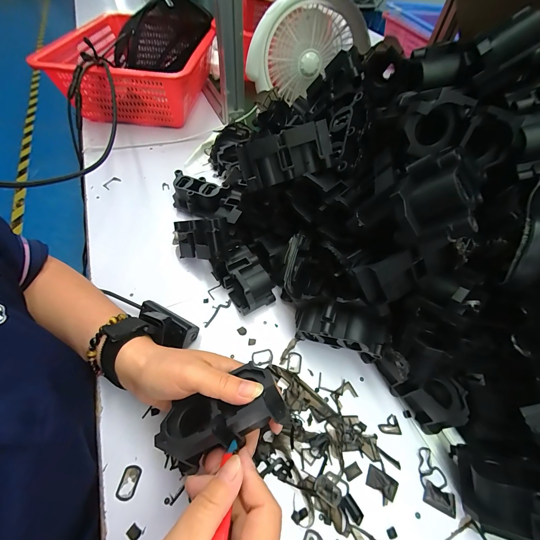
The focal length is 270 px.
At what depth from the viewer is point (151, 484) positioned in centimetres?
24.4

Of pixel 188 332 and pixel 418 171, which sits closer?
pixel 418 171

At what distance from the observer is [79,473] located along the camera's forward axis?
0.217 m

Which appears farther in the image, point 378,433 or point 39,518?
point 378,433

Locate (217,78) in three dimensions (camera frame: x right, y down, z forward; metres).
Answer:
(-0.158, -0.575, 0.800)

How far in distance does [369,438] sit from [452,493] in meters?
0.082

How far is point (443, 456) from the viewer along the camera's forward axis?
267 mm

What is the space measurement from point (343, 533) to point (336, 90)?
52.7 centimetres

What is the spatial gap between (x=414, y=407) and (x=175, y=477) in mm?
252

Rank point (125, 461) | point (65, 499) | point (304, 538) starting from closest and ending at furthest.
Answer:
1. point (65, 499)
2. point (304, 538)
3. point (125, 461)

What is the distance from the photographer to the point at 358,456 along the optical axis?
0.263m

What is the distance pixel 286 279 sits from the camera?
1.000 feet

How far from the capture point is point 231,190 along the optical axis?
0.430 m

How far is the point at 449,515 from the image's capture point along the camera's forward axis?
0.787 feet

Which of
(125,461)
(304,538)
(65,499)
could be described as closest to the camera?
(65,499)

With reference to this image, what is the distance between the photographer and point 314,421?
0.277 metres

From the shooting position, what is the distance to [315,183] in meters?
0.285

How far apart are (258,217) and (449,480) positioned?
0.346 meters

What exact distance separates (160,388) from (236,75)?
23.67 inches

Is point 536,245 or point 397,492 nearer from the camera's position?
point 536,245

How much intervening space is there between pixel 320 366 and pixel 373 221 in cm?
17.9

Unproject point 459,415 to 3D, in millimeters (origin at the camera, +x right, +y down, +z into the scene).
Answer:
(176, 135, 247)

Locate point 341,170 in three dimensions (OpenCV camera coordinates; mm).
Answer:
(78, -108, 289)
